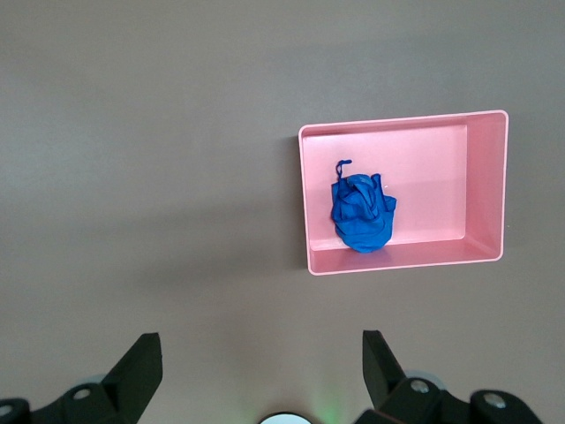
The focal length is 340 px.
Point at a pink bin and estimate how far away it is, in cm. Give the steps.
Pixel: (397, 132)
Edge pixels: (304, 200), (505, 185)
Size in pixels = sqrt((505 - 304)^2 + (200 - 185)^2) = 202 px
Physical size ≈ 33.1 cm
Distance from the camera = focal length * physical size / size in pixels = 340 * 33.1 / 202 = 55.7 cm
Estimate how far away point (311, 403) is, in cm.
71.9
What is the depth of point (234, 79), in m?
0.59
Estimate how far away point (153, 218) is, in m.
0.64
